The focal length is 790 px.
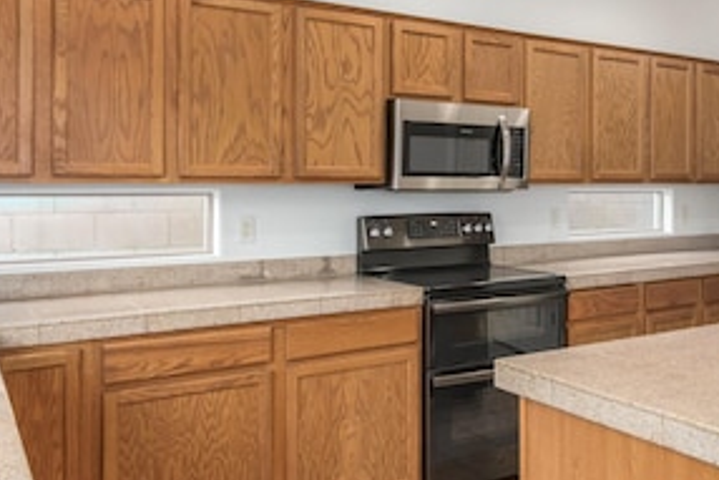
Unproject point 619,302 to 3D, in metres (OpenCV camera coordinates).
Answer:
(1.34, 0.32, 3.94)

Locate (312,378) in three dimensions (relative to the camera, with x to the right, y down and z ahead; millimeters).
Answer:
(-162, 521, 3126)

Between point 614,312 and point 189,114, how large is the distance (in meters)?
2.28

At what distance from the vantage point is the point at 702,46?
5.03 metres

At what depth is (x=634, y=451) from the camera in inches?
64.7

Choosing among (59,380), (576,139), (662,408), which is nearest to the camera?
(662,408)

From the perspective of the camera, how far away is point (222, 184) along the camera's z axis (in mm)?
3402

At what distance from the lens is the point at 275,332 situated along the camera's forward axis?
304 centimetres

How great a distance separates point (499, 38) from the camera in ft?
12.7

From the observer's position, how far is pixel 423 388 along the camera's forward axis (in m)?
3.35

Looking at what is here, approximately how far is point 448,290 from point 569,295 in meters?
0.76

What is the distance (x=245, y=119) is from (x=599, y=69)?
6.92 feet

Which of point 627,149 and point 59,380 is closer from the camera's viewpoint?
point 59,380

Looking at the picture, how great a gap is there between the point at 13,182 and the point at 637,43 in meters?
3.61

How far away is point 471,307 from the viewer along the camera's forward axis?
3402 millimetres

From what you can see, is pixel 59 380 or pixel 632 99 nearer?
pixel 59 380

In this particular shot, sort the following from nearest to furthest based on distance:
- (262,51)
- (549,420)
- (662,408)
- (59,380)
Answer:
(662,408), (549,420), (59,380), (262,51)

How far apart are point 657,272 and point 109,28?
2874 mm

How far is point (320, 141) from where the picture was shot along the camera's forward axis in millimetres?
3420

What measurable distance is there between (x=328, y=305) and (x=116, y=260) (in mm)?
910

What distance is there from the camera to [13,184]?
3081 millimetres

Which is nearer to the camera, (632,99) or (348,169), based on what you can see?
(348,169)

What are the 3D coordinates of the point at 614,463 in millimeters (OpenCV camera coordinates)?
(558, 481, 1696)
